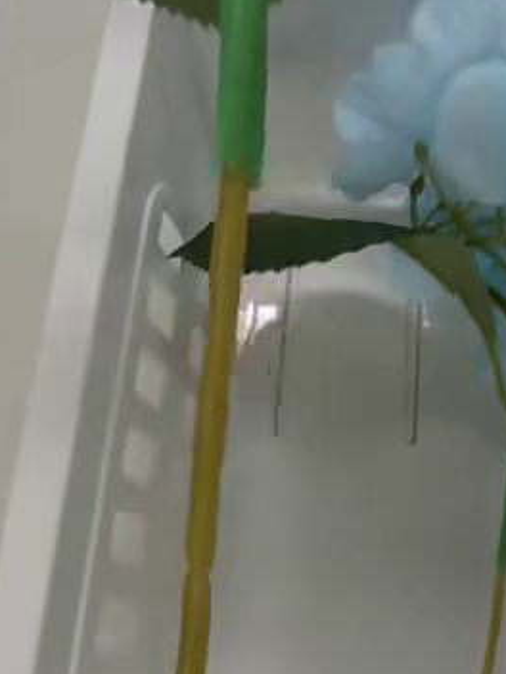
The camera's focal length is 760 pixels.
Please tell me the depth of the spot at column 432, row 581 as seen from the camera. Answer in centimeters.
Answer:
The depth is 26.1cm.
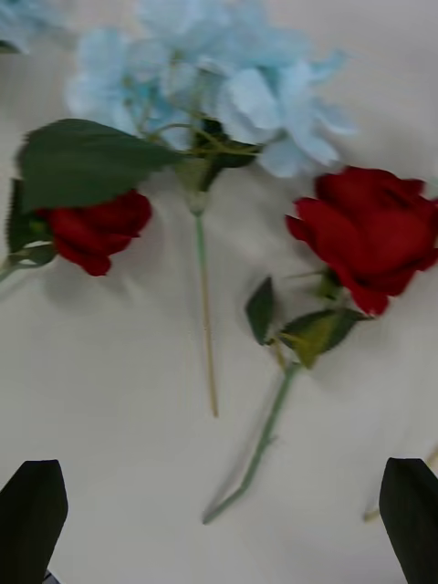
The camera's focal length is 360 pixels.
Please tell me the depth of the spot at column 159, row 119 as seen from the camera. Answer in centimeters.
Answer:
The depth is 22.5cm.
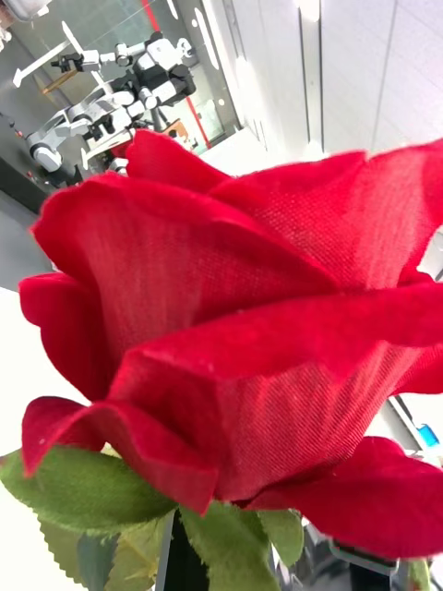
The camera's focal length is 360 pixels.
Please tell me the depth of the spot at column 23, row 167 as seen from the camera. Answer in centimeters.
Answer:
The depth is 230.6cm.
